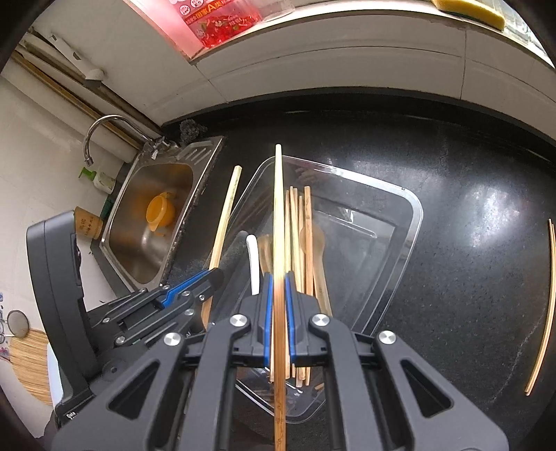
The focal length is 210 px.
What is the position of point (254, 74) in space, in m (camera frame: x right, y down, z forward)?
(-0.045, -0.271, 0.302)

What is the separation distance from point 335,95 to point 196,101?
331mm

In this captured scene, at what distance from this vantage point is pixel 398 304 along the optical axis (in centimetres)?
19.2

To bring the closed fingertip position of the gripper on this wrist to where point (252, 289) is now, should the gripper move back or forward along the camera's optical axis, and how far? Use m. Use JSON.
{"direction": "forward", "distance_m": 0.121}

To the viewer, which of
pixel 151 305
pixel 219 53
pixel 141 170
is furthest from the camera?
pixel 141 170

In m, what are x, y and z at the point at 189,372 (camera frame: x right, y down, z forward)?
(-0.033, 0.053, 0.060)

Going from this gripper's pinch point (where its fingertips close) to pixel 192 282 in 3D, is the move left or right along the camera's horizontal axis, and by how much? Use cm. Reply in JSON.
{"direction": "left", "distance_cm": 7.3}

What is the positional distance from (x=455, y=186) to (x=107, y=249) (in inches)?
34.01

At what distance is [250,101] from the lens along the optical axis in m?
0.364

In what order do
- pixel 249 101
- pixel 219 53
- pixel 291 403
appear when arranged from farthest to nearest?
1. pixel 249 101
2. pixel 219 53
3. pixel 291 403

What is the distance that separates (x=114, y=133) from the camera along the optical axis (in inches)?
23.09

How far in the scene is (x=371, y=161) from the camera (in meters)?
0.259

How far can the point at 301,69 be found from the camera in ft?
0.874

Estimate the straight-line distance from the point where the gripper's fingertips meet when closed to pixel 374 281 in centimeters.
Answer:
13.2

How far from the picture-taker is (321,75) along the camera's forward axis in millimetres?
267

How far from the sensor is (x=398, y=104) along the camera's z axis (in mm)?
245

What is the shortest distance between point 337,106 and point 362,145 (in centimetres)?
9.3

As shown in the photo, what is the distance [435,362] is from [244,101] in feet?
1.701

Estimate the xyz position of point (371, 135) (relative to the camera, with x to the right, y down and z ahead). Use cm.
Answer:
(13.5, -13.5, 27.1)

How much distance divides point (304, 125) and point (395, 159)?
16.6 centimetres

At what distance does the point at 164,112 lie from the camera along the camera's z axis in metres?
0.491

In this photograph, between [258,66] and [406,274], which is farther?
[258,66]

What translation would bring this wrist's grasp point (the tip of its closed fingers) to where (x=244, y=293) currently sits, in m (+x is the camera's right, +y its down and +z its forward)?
(-0.049, 0.051, 0.142)

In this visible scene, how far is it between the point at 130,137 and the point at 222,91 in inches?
21.61

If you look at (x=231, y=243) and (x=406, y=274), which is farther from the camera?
(x=231, y=243)

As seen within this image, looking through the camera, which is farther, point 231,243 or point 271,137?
point 271,137

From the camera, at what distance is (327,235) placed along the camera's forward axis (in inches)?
9.92
